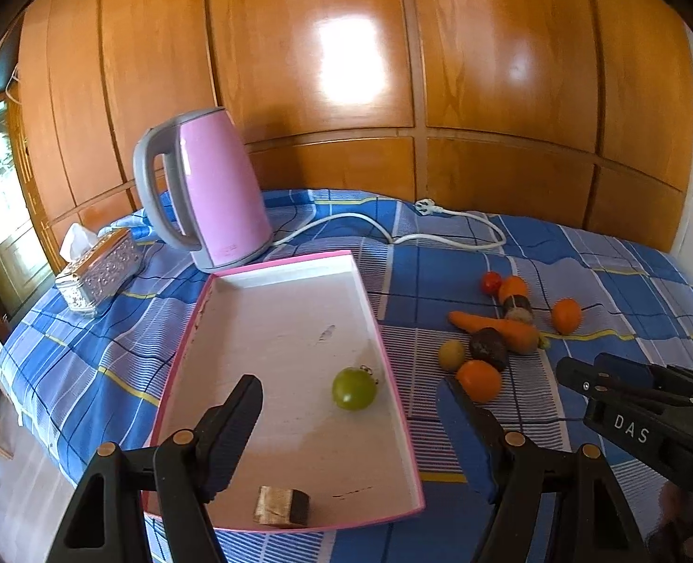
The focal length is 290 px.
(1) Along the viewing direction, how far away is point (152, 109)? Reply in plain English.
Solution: The z-distance from the camera to point (152, 109) is 0.47 meters.
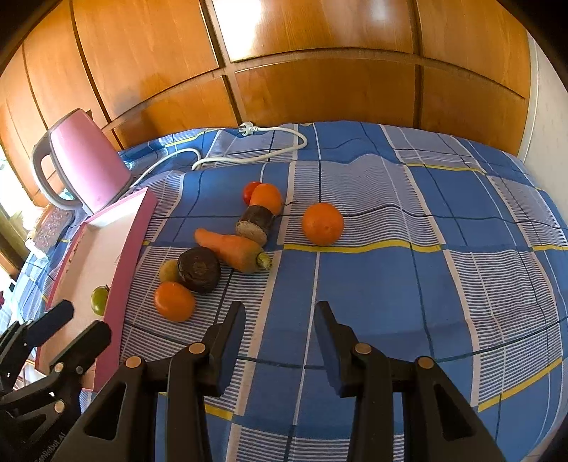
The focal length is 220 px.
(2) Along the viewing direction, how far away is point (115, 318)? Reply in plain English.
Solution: The z-distance from the camera to point (115, 318) is 0.16 meters.
